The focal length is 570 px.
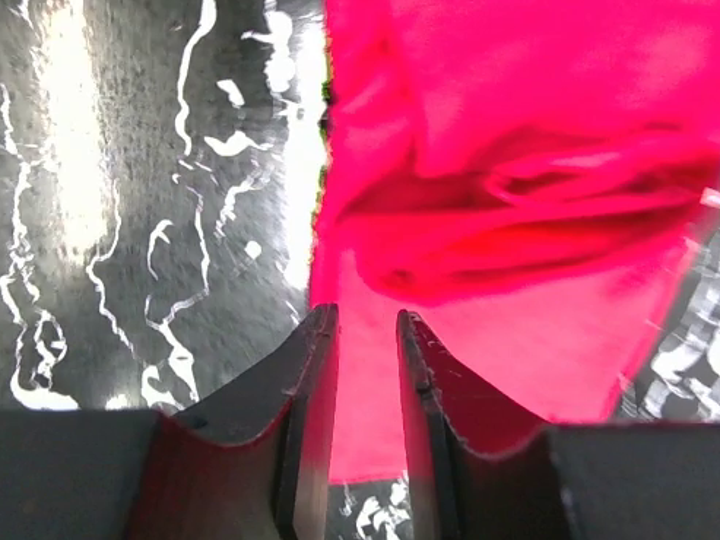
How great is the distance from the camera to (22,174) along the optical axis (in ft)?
0.705

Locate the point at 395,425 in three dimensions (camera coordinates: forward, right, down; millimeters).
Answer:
(304, 19, 82)

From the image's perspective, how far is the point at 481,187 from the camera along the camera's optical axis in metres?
0.233

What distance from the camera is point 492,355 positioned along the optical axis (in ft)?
0.938

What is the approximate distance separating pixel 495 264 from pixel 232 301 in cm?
11.9

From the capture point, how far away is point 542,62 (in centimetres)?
21.6

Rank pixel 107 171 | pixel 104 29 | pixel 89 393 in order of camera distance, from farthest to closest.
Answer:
pixel 89 393 > pixel 107 171 > pixel 104 29

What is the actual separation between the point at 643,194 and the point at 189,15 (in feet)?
0.655

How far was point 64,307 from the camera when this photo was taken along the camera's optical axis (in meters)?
0.246

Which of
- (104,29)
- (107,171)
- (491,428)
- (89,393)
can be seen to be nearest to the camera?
(491,428)

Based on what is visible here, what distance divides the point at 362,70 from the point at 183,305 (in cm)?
13.0

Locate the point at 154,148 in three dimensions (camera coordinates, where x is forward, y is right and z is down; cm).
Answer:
(22.0, -7.9, -4.7)

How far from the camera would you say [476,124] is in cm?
22.0

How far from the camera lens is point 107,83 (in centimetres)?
20.5

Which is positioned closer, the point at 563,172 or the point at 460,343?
the point at 563,172

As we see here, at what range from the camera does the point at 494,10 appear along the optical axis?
0.670 ft

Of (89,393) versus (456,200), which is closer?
(456,200)

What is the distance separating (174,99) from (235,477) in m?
0.193

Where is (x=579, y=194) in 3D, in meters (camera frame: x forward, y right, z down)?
(0.237, 0.093, -0.032)

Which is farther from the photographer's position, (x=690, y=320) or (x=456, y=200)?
(x=690, y=320)

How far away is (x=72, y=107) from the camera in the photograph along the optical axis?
8.13 inches

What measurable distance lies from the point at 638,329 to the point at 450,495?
0.859 ft

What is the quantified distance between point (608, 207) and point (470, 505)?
0.219 meters
